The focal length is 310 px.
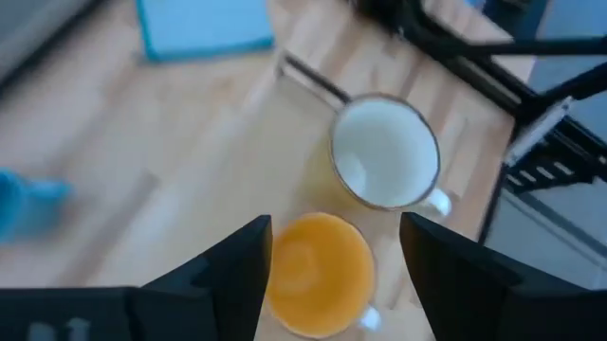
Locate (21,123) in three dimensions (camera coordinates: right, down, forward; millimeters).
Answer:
(-376, -66, 401)

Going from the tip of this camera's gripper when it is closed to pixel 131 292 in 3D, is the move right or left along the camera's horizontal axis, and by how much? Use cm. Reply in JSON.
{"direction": "left", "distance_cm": 3.1}

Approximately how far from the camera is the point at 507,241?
1666 millimetres

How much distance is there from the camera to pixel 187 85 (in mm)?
474

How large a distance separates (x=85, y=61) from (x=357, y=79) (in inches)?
17.02

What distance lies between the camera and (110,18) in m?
0.463

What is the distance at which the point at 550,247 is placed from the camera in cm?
173.7

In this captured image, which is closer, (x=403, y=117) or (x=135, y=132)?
(x=403, y=117)

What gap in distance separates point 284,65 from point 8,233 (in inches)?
16.83

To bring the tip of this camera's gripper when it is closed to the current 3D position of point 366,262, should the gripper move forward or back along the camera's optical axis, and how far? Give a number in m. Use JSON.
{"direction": "forward", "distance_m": 0.112}

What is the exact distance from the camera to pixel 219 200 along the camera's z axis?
1.475 ft

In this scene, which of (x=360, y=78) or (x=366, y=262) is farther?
(x=360, y=78)

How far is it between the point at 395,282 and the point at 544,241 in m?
1.755

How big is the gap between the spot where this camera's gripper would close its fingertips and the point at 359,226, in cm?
40.4

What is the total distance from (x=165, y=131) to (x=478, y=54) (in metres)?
0.567

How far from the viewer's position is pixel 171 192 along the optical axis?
0.433m

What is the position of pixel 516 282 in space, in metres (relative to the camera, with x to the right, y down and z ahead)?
(0.041, 0.021, 0.059)

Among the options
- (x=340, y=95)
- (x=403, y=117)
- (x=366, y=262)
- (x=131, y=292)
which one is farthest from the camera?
(x=340, y=95)

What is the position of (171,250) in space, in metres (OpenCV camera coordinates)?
(-0.185, 0.105, 0.417)

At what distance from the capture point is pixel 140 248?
40.7cm

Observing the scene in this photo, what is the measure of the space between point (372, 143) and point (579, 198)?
2.347 meters

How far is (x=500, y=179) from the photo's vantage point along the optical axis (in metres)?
0.614

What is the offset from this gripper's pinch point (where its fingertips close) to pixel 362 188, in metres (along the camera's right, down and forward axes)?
(0.031, -0.009, 0.117)

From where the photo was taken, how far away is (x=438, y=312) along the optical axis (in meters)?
0.081

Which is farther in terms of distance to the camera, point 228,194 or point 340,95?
point 340,95

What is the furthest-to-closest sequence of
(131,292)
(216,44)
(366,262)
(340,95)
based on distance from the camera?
1. (340,95)
2. (216,44)
3. (366,262)
4. (131,292)

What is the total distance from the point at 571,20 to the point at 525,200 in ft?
4.927
